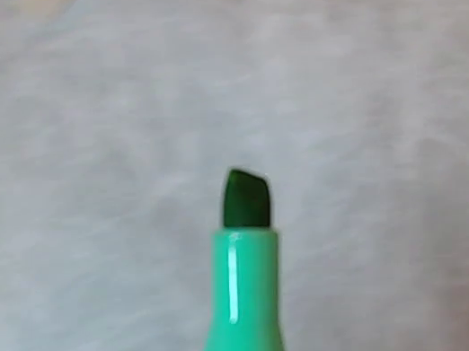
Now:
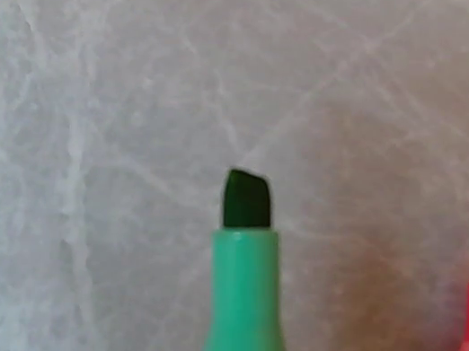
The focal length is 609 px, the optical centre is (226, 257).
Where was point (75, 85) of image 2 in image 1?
[408, 85]
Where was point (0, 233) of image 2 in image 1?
[357, 168]
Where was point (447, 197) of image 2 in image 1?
out of view
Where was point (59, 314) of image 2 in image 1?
[396, 223]
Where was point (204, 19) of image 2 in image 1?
out of view
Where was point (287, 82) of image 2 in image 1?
out of view
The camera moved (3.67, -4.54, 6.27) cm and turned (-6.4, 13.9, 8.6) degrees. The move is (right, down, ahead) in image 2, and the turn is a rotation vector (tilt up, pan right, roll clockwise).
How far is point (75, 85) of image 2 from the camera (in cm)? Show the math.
In image 1: (408, 85)
Lens distortion: too large to triangulate
Depth ≈ 12.6 cm
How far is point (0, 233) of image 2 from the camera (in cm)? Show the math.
In image 1: (357, 168)
Lens distortion: too large to triangulate
Depth ≈ 12.0 cm
